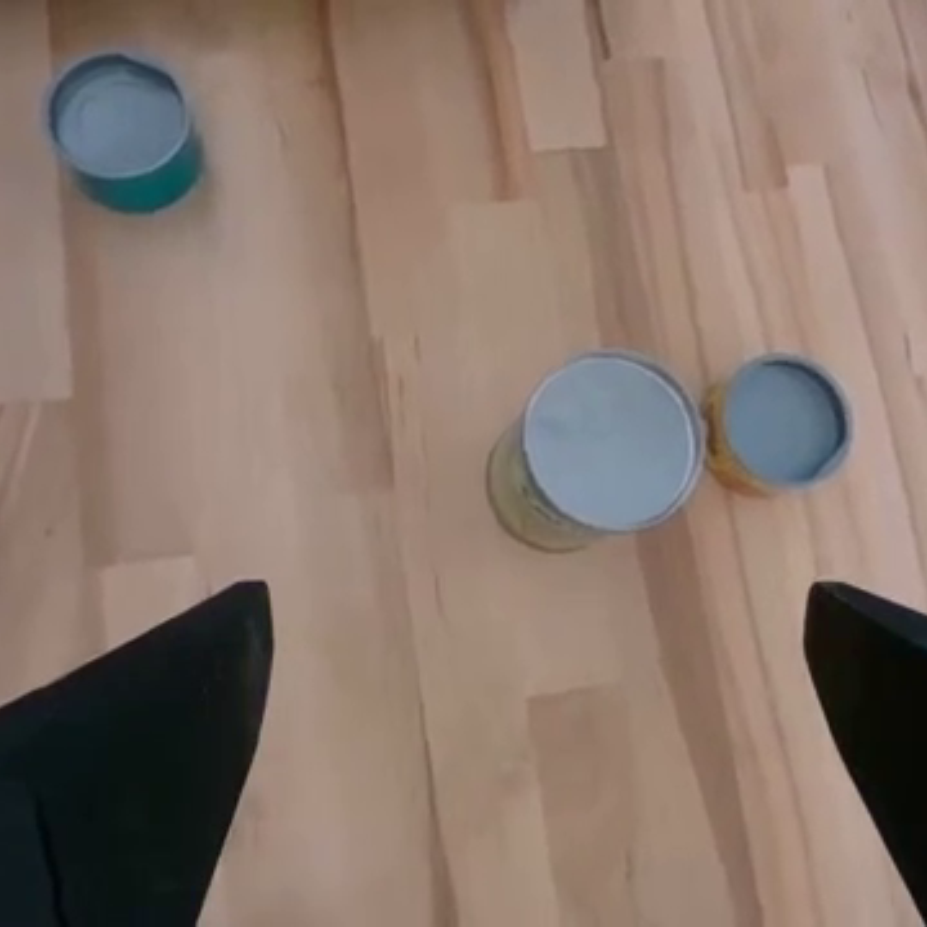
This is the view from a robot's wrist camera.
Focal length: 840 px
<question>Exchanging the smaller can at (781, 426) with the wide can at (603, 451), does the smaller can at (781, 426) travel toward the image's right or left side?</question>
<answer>left</answer>
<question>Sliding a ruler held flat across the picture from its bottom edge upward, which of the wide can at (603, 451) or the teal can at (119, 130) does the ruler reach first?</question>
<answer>the wide can</answer>
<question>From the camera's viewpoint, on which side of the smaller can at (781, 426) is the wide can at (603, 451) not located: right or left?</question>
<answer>right</answer>
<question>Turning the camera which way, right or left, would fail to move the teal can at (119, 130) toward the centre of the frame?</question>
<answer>right</answer>
